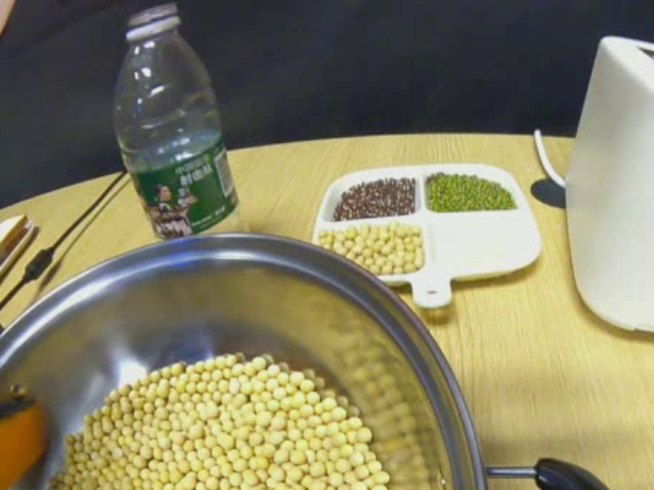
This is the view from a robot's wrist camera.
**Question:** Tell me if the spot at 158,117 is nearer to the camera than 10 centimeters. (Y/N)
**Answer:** N.

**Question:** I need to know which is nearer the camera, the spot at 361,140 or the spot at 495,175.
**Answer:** The spot at 495,175.

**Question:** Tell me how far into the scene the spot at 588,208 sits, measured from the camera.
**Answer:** 24.1 centimeters.

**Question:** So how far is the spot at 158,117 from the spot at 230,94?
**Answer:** 37.7 centimeters.

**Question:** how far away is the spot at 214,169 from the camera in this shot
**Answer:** 26.3 centimeters.

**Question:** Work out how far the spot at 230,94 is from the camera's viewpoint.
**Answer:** 57.9 centimeters.

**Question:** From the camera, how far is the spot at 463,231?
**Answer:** 29.6 centimeters.

